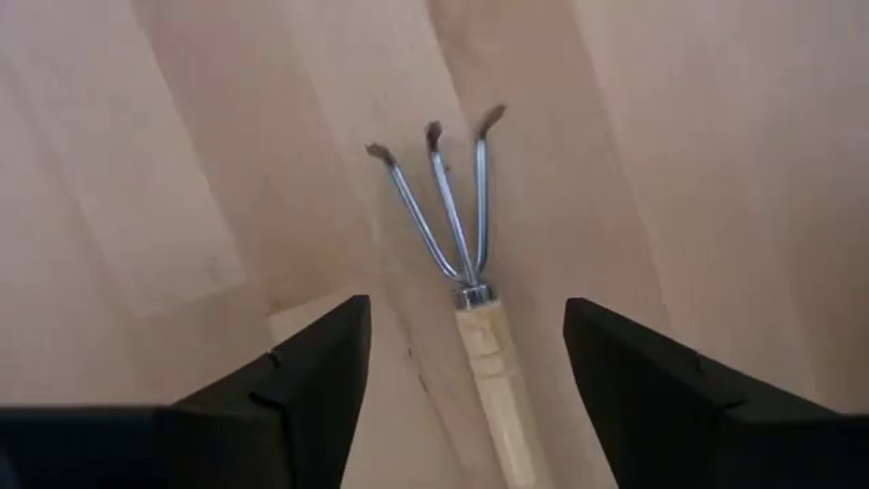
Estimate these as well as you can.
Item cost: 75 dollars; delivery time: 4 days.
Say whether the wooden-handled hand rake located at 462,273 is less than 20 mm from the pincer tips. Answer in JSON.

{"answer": false}

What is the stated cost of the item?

75 dollars

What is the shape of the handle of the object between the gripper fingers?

Long and roughly cylindrical

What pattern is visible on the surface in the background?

Plank-like strips in varying shades

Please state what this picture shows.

The picture shows a three-pronged hand rake with a light wooden handle lying on a wooden surface, with two black gripper fingers at the lower edge.

